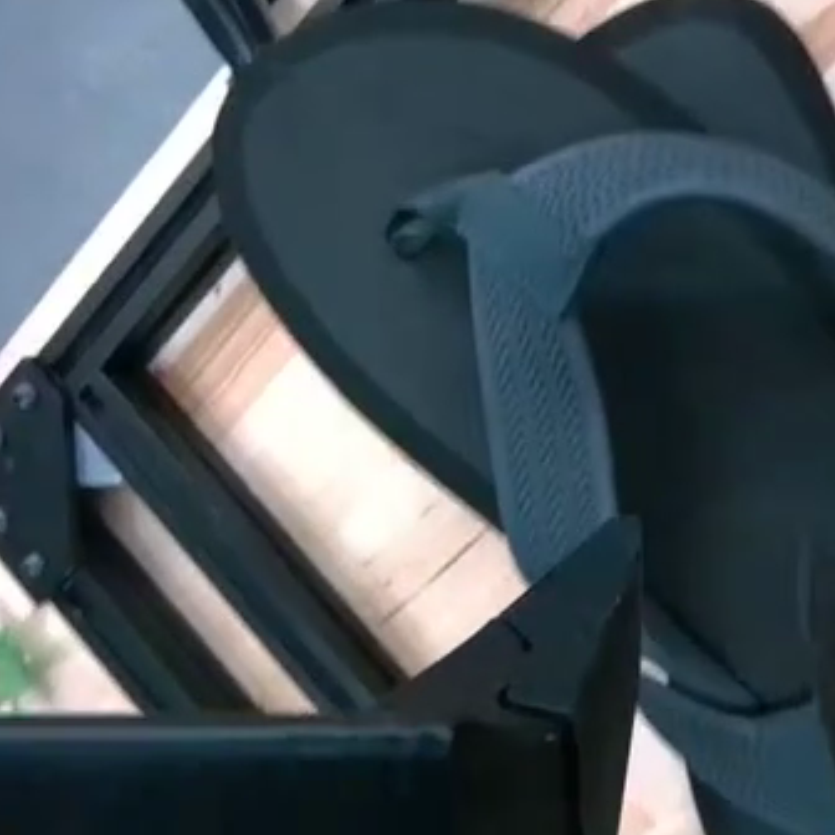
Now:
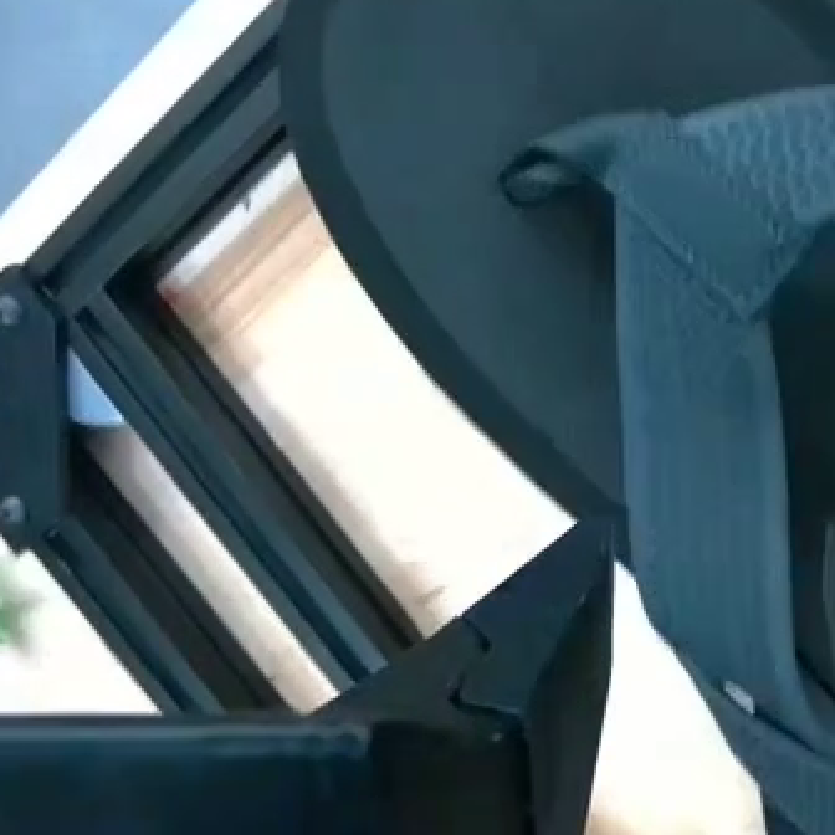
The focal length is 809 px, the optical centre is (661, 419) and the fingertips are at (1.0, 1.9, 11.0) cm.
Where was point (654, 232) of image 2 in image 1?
[494, 263]
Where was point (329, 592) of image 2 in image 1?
[304, 620]
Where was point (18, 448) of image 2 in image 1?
[37, 512]
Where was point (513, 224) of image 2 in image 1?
[404, 275]
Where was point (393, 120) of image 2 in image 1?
[303, 200]
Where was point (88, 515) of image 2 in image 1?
[97, 567]
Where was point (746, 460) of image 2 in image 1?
[574, 432]
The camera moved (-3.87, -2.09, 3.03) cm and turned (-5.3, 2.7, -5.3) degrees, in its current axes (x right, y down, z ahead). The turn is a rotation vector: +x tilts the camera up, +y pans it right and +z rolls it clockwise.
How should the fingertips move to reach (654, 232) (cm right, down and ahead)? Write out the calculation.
Match in image 1: (494, 263)
Lens distortion: small
Corrected for the turn = (494, 263) rotated by (5.3, -2.7, 5.3) degrees = (469, 164)
Parallax in x = 469 - 654 = -185 px
Pixels from centre = 469 - 661 = -192 px
Depth = (focal length * move right - pixels from centre * move ahead) / parallax = (809 * (-3.87) - (-192) * 3.03) / (-185) = (-3130.83 - (-581.76)) / (-185) = -2549.07 / (-185) = 13.8 cm
Right of the camera = (x - centre x) * depth / focal length = (654 - 661) * 13.8 / 809 = -0.1 cm
Down from the camera = (y - centre y) * depth / focal length = (232 - 419) * 13.8 / 809 = -3.2 cm
From the fingertips = (right, down, depth) - fingertips = (-0.1, -3.2, 13.8) - (1.0, 1.9, 11.0) = (-1.1, -5.1, 2.8) cm
Would closing now pinch that exact spot? no
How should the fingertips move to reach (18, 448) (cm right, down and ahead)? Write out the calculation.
Match in image 1: (37, 512)
Lens distortion: small
Corrected for the turn = (37, 512) rotated by (5.3, -2.7, 5.3) degrees = (-27, 377)
Parallax in y = 377 - 448 = -71 px
Pixels from centre = 377 - 419 = -42 px
Depth = (focal length * move down - pixels from centre * move ahead) / parallax = (809 * (-2.09) - (-42) * 3.03) / (-71) = (-1690.81 - (-127.26)) / (-71) = -1563.55 / (-71) = 22.0 cm
Right of the camera ≈ -17.7 cm
Down from the camera ≈ 0.8 cm
From the fingertips = (right, down, depth) - fingertips = (-17.7, 0.8, 22.0) - (1.0, 1.9, 11.0) = (-18.7, -1.1, 11.0) cm
Would closing now pinch that exact spot? no
